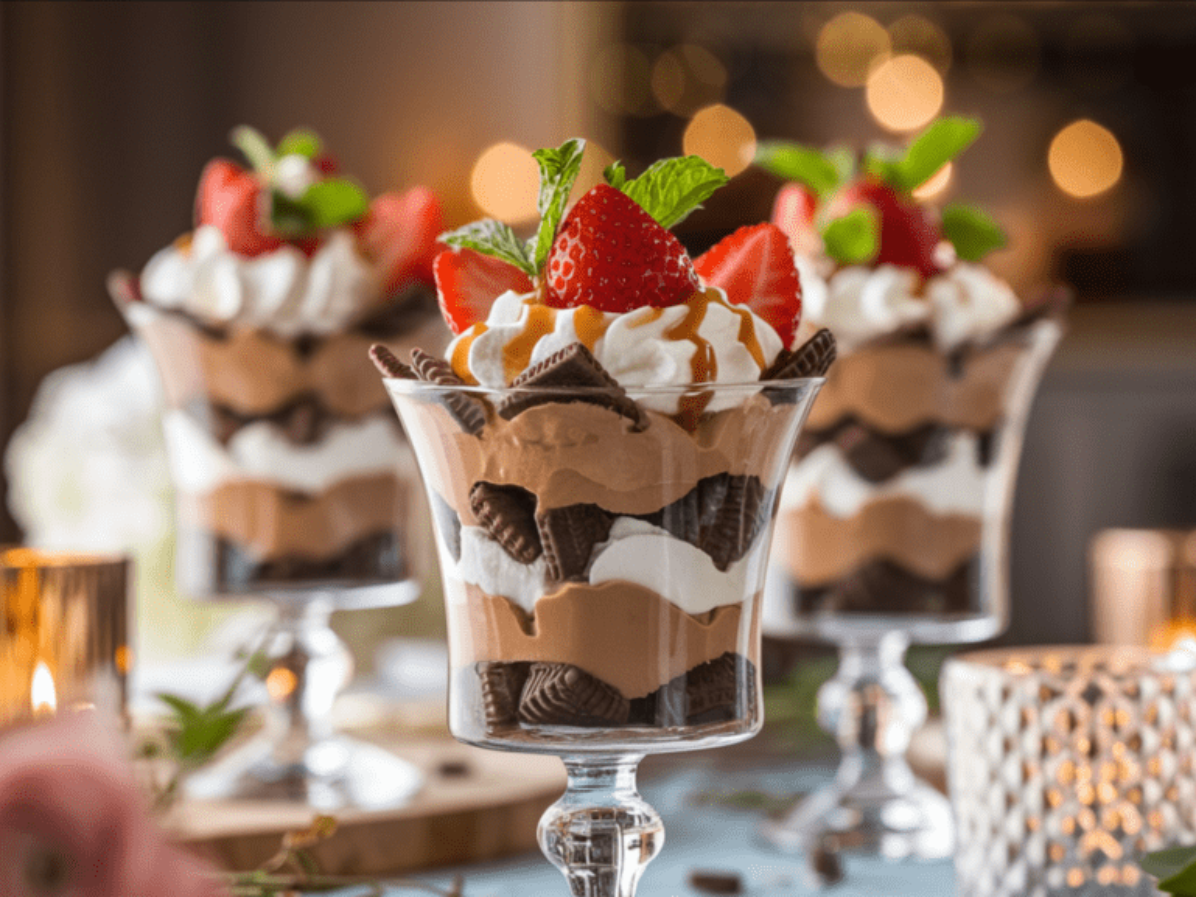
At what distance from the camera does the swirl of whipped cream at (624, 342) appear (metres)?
0.525 m

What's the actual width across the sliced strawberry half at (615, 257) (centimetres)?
3.2 cm

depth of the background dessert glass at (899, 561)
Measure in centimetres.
71.4 cm

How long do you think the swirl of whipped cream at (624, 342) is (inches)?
2.7 in

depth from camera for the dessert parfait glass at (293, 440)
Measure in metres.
0.733 m

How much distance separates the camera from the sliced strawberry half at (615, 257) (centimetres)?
53.4 cm

